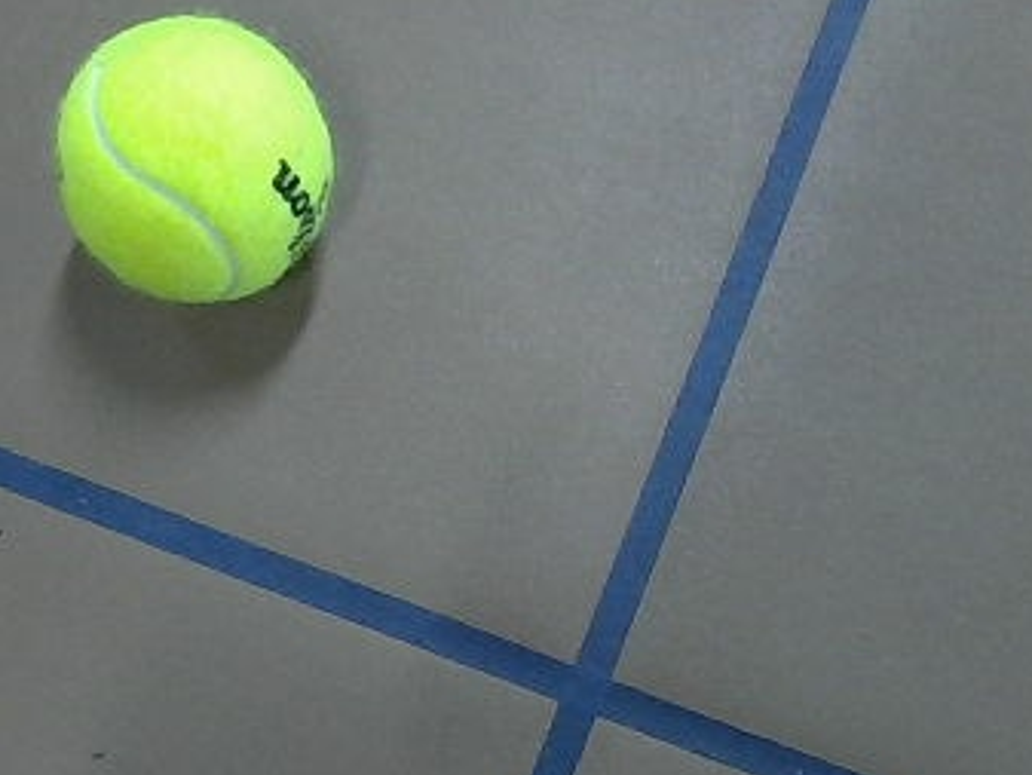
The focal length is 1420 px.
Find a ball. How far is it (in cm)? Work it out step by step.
Position in the image: (197, 160)
Opposite edges: (194, 16), (194, 301)
Apparent span = 301 - 16 = 285 px
Physical span ~ 6.6 cm
Depth = focal length * physical span / apparent span = 1420 * 6.6 / 285 = 32.9 cm
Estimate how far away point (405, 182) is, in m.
0.386
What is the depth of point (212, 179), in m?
0.325
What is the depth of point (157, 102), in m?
0.321
